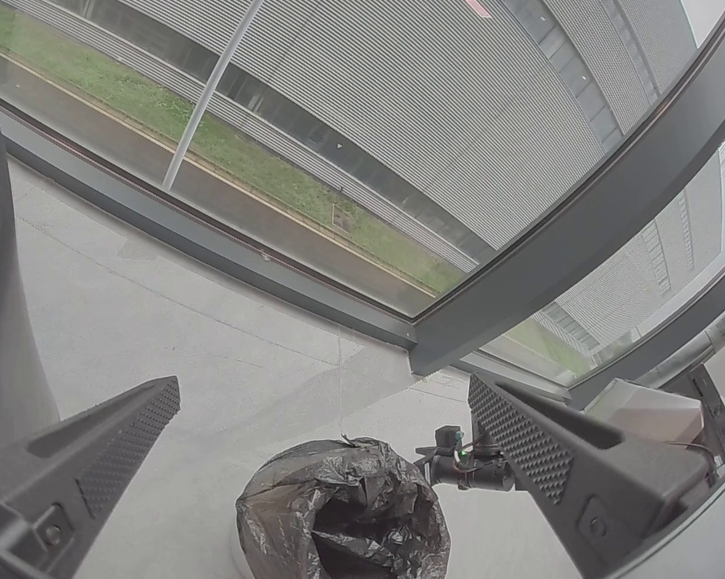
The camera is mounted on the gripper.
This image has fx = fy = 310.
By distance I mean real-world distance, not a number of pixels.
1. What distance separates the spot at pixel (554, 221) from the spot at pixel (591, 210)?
Roughly 9.7 centimeters.
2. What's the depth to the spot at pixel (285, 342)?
I'd say 68.0 centimeters.
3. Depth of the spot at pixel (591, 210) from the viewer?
Depth: 63.8 centimeters.
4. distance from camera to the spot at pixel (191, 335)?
That's 53.1 centimeters.
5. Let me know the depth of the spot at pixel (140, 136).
Approximately 47.0 centimeters.
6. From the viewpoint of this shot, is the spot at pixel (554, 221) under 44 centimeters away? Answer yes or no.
No.
